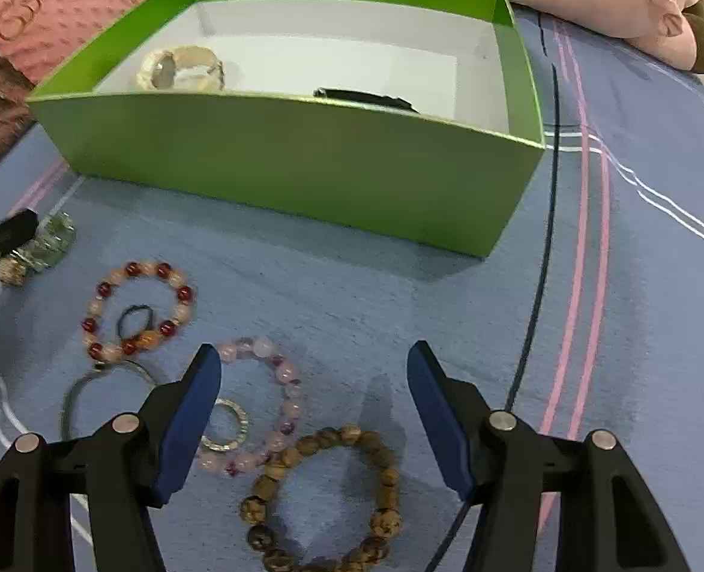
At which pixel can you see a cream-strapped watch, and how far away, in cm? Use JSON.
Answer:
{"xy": [182, 69], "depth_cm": 23.0}

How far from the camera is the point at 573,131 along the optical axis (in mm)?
204

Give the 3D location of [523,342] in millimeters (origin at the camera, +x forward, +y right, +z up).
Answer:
(152, 77, -26)

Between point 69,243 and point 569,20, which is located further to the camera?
point 569,20

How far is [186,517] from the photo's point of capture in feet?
0.382

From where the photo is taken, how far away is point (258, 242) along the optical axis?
174 millimetres

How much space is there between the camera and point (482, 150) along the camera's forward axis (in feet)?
0.375

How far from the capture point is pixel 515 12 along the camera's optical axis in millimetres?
320

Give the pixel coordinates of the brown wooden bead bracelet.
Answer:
(323,513)

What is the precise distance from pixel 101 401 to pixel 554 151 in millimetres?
293

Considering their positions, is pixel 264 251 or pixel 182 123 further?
pixel 264 251

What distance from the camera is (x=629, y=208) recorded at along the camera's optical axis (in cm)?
18.6

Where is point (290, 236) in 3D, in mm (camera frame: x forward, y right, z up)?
(176, -30, 24)

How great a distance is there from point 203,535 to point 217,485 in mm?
24

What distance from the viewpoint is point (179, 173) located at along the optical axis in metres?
0.171

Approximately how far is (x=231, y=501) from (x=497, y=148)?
0.531ft

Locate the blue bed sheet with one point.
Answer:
(653, 285)

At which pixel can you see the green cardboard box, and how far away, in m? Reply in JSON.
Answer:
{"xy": [299, 165], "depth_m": 0.145}

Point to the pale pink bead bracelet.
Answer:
[263,405]

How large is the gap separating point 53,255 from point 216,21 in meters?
0.261

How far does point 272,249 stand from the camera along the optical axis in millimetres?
173

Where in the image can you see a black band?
[365, 99]
